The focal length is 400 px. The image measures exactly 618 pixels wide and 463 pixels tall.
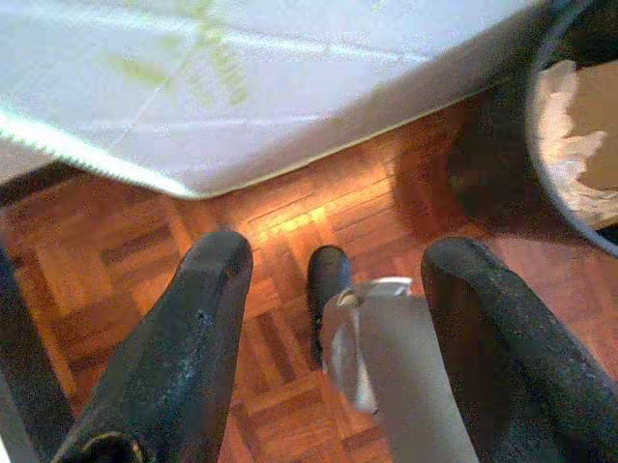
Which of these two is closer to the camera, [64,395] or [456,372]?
[456,372]

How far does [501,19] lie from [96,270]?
683 millimetres

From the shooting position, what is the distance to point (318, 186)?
65.9 cm

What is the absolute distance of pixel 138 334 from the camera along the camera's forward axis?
6.3 cm

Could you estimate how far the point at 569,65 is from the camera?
1.561 ft

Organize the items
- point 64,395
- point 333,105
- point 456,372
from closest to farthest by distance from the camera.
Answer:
point 456,372 → point 333,105 → point 64,395

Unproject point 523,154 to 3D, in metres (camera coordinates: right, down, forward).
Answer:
(0.200, -0.072, 0.363)

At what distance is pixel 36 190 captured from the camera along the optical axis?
683 mm

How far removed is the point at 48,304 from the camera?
678mm

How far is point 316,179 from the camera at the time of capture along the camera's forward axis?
0.659 metres

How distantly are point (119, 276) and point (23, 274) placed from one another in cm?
17.1

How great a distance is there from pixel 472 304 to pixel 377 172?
1.962ft

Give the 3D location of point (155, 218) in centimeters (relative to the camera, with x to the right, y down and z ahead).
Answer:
(-26.4, -2.1, 67.3)

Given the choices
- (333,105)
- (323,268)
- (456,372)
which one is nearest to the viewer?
(456,372)

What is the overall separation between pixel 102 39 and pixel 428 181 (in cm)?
55.6

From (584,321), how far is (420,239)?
31.8 centimetres

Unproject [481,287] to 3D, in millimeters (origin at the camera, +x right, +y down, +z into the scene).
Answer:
(33, 11, 74)

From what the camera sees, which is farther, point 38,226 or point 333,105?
point 38,226

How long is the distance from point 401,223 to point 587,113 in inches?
11.44

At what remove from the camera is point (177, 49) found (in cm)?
21.0

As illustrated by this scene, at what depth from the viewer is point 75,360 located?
0.674m

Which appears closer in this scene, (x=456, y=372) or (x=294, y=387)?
(x=456, y=372)

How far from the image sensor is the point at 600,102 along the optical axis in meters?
0.469
